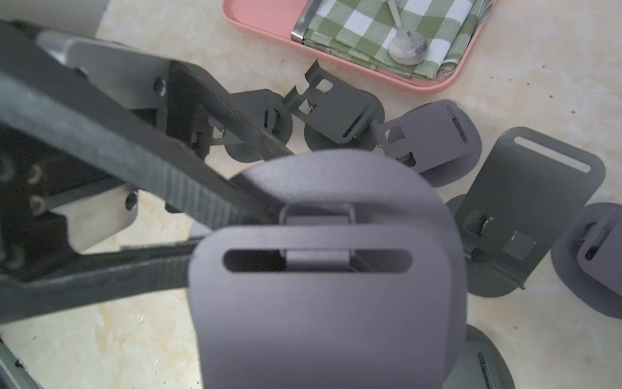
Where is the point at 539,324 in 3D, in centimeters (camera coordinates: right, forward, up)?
(17.9, 22.5, -9.5)

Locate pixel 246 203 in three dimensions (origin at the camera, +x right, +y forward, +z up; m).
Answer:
(-0.016, 0.077, -0.003)

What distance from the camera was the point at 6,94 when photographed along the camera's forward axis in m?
0.066

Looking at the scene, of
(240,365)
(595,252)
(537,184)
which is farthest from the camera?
(595,252)

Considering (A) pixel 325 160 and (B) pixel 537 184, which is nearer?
(A) pixel 325 160

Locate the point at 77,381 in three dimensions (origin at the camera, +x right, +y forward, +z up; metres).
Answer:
(-0.231, 0.300, -0.174)

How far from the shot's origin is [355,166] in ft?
0.261

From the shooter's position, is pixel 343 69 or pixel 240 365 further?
pixel 343 69

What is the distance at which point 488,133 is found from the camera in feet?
0.936

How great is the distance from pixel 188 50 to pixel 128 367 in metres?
0.351

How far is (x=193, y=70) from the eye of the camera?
0.446ft

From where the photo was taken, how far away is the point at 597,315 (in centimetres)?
21.8

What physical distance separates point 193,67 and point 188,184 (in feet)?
0.269

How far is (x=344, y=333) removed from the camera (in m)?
0.066

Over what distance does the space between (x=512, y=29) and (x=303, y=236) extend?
364mm

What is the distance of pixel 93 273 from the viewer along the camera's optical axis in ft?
0.268

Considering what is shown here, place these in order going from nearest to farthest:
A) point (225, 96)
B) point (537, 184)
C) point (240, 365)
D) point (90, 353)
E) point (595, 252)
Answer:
point (240, 365) → point (225, 96) → point (537, 184) → point (595, 252) → point (90, 353)

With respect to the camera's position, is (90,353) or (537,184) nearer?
(537,184)

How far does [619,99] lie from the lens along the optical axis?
0.269 m

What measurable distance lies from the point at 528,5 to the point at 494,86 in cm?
9.7

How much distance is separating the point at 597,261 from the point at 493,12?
0.819ft

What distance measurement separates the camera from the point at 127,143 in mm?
71

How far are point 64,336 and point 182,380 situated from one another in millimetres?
147
